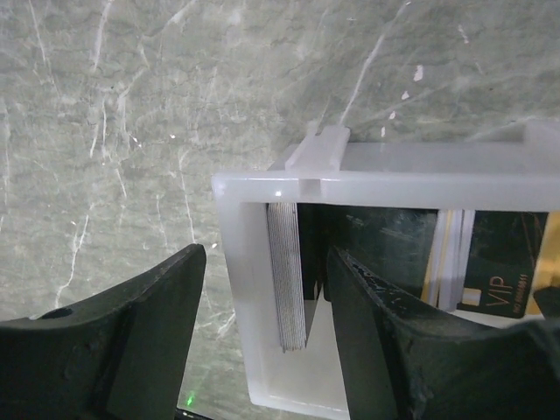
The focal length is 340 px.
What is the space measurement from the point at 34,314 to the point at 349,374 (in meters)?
0.342

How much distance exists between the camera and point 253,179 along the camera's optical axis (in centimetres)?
11.4

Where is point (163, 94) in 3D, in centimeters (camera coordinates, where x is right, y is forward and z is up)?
(-6.6, 19.4, 6.7)

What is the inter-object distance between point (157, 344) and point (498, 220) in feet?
0.525

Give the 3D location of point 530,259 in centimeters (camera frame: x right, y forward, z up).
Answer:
(12.5, 16.8, -2.3)

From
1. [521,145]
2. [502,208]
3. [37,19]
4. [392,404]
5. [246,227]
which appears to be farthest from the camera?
[37,19]

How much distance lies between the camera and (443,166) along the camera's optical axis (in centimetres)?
13.4

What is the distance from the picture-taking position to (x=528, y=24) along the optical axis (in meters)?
0.139

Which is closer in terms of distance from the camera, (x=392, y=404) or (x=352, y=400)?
(x=392, y=404)

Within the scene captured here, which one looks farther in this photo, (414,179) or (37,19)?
(37,19)

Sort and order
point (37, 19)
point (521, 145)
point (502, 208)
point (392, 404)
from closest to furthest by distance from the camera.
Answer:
point (392, 404) < point (502, 208) < point (521, 145) < point (37, 19)

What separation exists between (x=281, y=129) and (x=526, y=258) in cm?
14.0

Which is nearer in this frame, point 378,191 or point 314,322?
point 378,191

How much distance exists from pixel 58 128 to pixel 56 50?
4.9cm

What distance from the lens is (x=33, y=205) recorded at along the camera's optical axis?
261 mm

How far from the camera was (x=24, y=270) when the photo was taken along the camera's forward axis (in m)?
0.301

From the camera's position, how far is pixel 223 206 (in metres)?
0.122

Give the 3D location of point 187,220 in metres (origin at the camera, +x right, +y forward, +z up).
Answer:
(-0.061, 0.229, -0.006)

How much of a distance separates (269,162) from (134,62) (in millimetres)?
94

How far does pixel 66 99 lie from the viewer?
0.694ft

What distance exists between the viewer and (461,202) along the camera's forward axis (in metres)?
0.100

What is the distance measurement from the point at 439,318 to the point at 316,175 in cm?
5.4

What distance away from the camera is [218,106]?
18.8 cm
